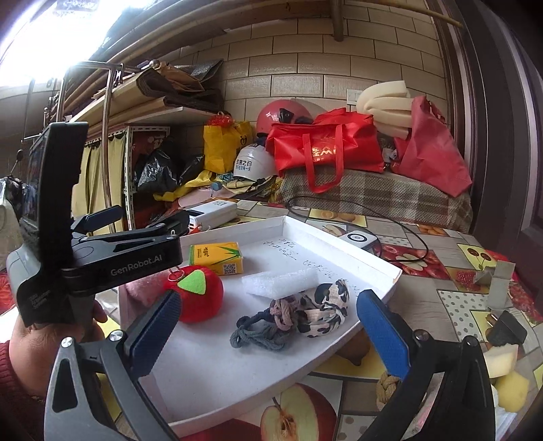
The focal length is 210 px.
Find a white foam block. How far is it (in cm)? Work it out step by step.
Pixel: (282, 281)
Endpoints: (280, 273), (282, 298)
Span in the image = sqrt((282 - 280)**2 + (298 - 273)**2) = 25 px
Actual span ~ 2.4 cm
Distance from the camera = focal length * actual span / span in the image = 210 * 2.4 / 25 = 20.2 cm
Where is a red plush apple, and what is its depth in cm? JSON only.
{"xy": [200, 299], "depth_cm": 18.4}
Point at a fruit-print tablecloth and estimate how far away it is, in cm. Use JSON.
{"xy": [442, 271], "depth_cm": 29.1}
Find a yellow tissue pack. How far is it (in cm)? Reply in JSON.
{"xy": [217, 257], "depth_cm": 27.2}
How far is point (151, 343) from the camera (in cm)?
7.1
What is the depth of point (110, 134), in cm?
79.3
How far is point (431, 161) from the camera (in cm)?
49.5
